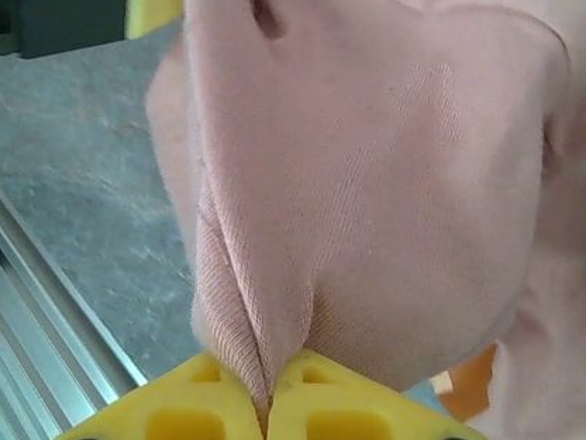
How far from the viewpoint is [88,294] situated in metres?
0.35

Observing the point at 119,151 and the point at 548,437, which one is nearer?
the point at 548,437

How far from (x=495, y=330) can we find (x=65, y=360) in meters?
0.29

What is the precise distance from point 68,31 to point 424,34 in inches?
4.23

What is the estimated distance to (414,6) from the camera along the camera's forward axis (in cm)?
16.3

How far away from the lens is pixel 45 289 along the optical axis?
36.7cm

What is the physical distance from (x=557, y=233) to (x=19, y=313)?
13.29 inches

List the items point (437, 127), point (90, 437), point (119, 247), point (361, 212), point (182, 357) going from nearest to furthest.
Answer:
point (90, 437), point (361, 212), point (437, 127), point (182, 357), point (119, 247)

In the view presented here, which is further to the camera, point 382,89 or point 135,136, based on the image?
point 135,136

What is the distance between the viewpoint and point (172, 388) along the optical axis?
0.253ft

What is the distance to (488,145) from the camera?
13.8cm

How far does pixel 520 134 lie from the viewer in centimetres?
14.0

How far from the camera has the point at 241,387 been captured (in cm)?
7.8

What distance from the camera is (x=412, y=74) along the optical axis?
14.7 centimetres

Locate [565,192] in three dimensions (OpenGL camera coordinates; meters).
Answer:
(0.098, 0.010, -0.202)

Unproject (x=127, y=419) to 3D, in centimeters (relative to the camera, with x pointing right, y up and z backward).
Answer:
(-2.1, -2.5, -6.9)

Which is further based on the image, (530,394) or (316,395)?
(530,394)

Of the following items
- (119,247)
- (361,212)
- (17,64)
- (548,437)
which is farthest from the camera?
(17,64)

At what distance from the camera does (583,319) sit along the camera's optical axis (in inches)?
7.77

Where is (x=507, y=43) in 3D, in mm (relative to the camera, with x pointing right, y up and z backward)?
(59, 49, -150)

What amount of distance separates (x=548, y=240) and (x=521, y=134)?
0.247 feet

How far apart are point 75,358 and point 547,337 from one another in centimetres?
27.0

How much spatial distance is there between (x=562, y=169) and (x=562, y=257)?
0.03m
